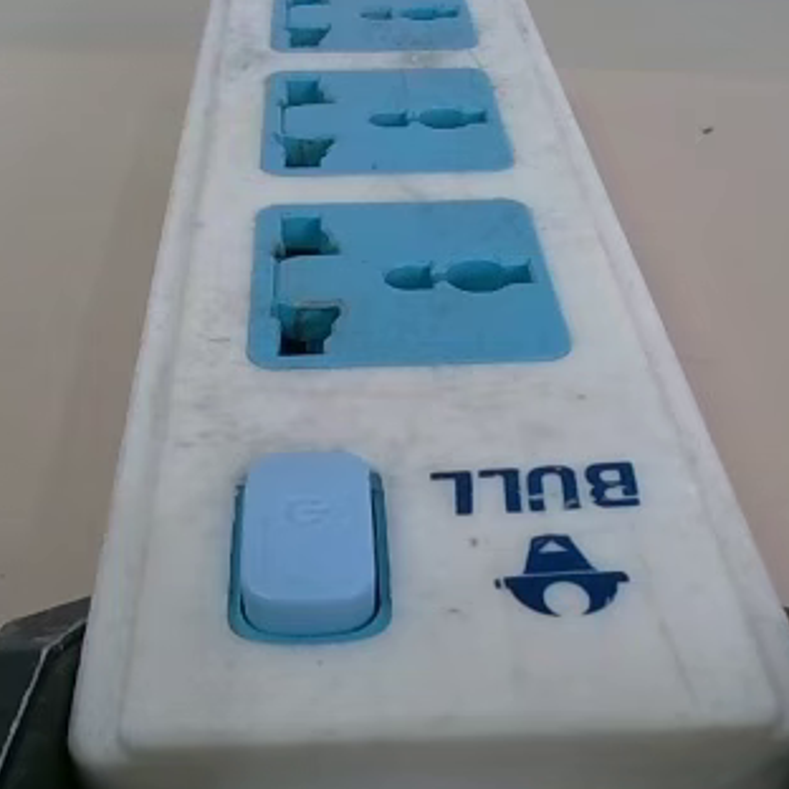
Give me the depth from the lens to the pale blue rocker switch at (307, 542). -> Looks like 78 mm.
